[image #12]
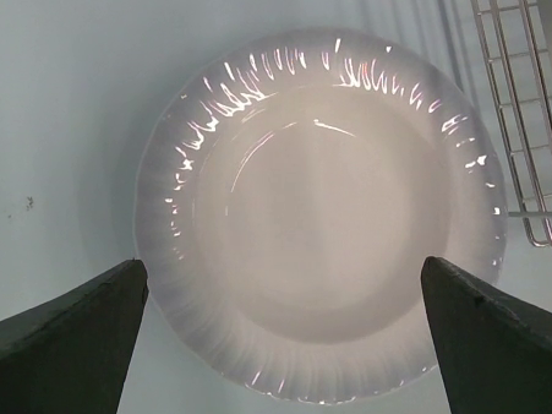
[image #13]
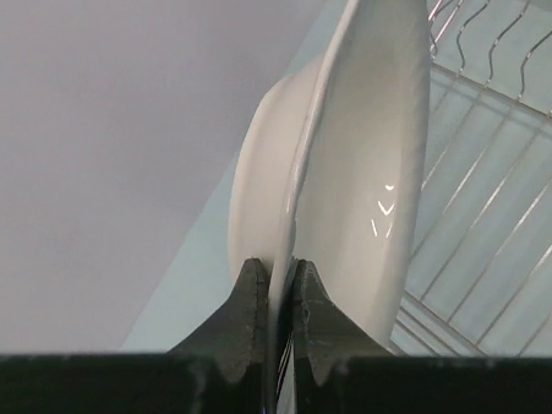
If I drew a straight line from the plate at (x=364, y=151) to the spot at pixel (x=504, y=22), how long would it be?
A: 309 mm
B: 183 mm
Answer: A
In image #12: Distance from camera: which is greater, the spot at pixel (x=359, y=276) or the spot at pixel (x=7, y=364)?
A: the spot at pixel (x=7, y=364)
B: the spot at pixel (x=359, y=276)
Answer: B
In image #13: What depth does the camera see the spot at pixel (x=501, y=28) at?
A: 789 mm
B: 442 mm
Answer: B
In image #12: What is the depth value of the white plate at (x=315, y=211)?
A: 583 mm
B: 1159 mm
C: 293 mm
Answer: C
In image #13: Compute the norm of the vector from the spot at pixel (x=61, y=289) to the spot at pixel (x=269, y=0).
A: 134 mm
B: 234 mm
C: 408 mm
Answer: C
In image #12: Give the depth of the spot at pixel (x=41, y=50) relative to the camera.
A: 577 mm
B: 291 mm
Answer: B
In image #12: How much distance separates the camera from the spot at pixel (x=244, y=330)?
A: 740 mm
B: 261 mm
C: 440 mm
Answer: B
